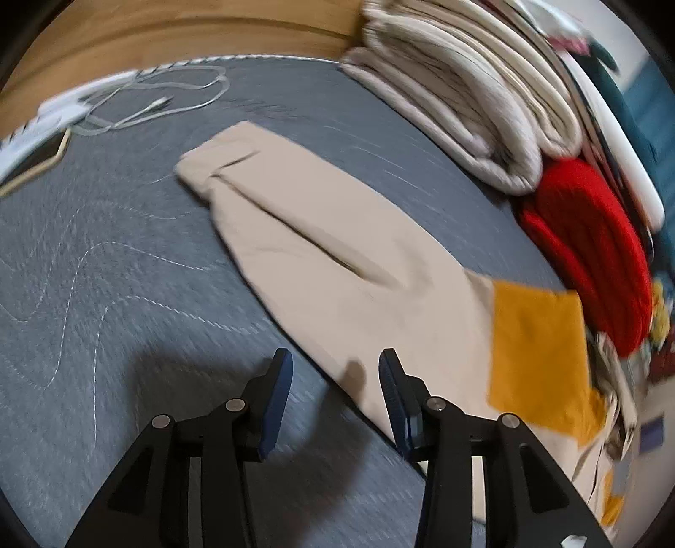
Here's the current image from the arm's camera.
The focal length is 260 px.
Q: For this image, determine the depth of point (x=495, y=373). In millimeters, please. A rough figure will do.
A: The range from the camera to point (x=495, y=373) is 198 mm.
Q: Check: point (x=470, y=98) nearer than 200 mm to camera?
A: no
Q: How far away from the viewer does point (x=425, y=205) sit? In millimeters, please. A rough figure will do.
A: Measured from the camera, point (x=425, y=205) is 307 mm away.
Q: the depth at point (x=349, y=170)? In millimeters, please. A rough figure will do.
A: In this image, the depth of point (x=349, y=170) is roughly 275 mm.
Q: Please compare point (x=330, y=127) and point (x=403, y=135) and say which is nearer to the camera.
A: Depth-wise, of point (x=330, y=127) and point (x=403, y=135), the nearer is point (x=330, y=127).
Q: From the camera, how far is point (x=183, y=132)? In millimeters, please. A rough figure will do.
A: The z-distance from the camera to point (x=183, y=132) is 206 mm.
Q: distance point (x=470, y=98) and point (x=495, y=373)
In millimeters, please. A rough figure will do.
A: The 3D distance between point (x=470, y=98) and point (x=495, y=373) comes to 520 mm.
